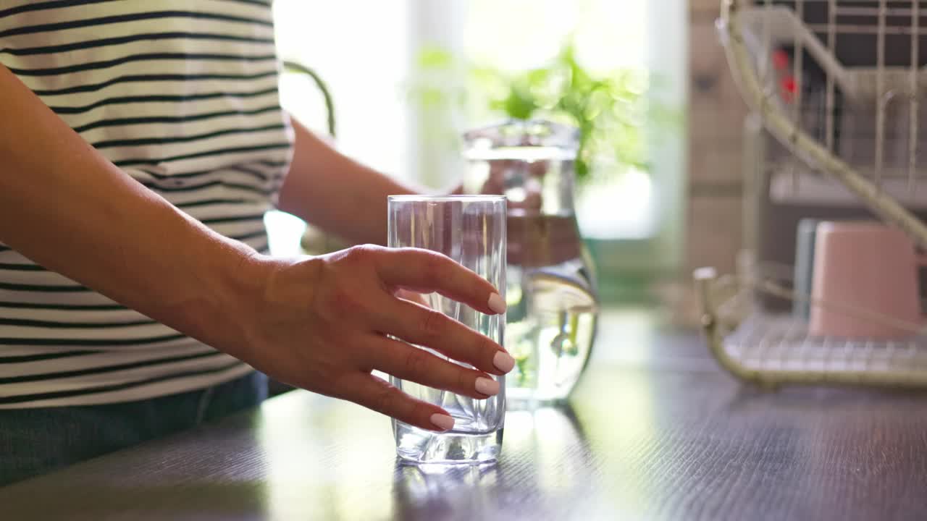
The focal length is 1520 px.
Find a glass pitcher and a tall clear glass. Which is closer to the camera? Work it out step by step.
Glass pitcher: at (539, 251), depth ≈ 113.7 cm
Tall clear glass: at (487, 260), depth ≈ 93.3 cm
Depths: 93.3 < 113.7
Answer: tall clear glass
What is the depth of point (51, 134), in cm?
94.9
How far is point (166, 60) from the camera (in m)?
1.193
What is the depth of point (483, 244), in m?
0.931
